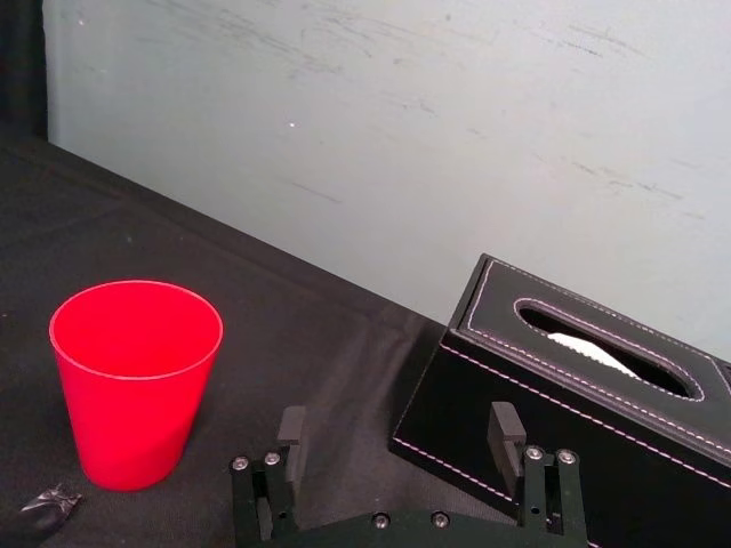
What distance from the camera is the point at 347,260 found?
75.2cm

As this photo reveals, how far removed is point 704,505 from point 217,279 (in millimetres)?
342

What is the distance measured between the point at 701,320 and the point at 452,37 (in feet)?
1.71

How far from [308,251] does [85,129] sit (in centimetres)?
47.1

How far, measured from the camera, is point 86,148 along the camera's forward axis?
82.3 centimetres

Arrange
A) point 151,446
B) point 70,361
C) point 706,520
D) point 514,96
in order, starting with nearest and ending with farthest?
point 70,361 → point 151,446 → point 706,520 → point 514,96

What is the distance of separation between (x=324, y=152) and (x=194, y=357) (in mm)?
530

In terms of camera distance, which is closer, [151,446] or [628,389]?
[151,446]

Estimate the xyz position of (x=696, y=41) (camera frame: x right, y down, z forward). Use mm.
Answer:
(373, -275, 511)

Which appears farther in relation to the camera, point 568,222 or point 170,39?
point 170,39

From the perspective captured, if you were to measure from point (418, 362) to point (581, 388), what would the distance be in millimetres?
154

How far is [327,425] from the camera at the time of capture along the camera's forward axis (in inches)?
10.85

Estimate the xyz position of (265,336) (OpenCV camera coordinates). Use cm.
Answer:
(-7.6, 4.0, 32.8)

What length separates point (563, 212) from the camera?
623mm

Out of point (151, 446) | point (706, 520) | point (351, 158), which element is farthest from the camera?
point (351, 158)

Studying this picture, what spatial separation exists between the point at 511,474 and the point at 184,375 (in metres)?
0.12

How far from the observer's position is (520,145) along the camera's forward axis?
1.986 feet

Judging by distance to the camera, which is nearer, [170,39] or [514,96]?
[514,96]

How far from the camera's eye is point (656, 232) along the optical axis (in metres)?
0.60

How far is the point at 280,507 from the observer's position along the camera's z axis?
0.457 feet

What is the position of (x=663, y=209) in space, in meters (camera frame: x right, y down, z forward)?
(0.384, -0.094, 0.585)

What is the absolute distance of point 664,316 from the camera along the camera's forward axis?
64.0cm

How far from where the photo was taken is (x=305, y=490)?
0.23 metres
